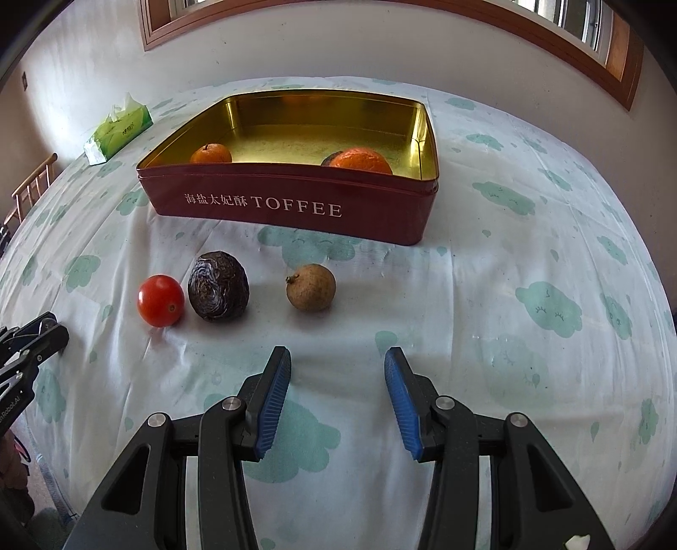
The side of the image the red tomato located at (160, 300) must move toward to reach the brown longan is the right.
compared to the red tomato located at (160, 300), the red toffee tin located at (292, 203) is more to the right in this shot.
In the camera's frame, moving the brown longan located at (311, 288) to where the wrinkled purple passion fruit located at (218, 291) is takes 4.8 centimetres left, 0.2 centimetres down and 0.3 centimetres back.
